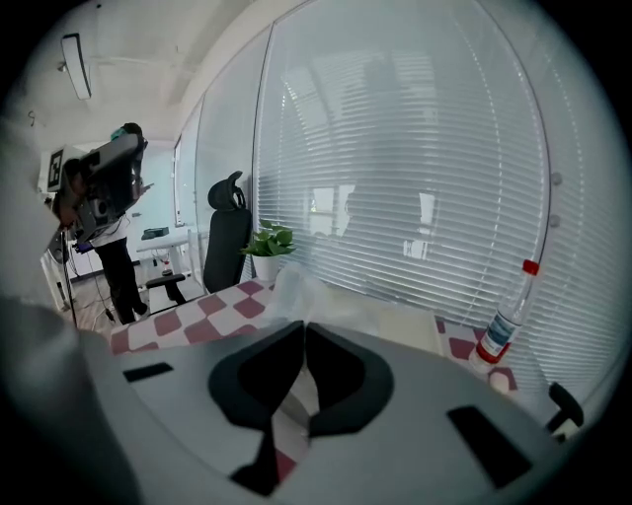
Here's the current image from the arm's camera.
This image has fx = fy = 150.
deeper object, the spot at pixel (411, 180) vs the spot at pixel (224, 325) ... the spot at pixel (411, 180)
deeper object, the spot at pixel (269, 114) vs the spot at pixel (432, 299) ... the spot at pixel (269, 114)
deeper object, the spot at pixel (278, 197) vs the spot at pixel (360, 285) ... the spot at pixel (278, 197)
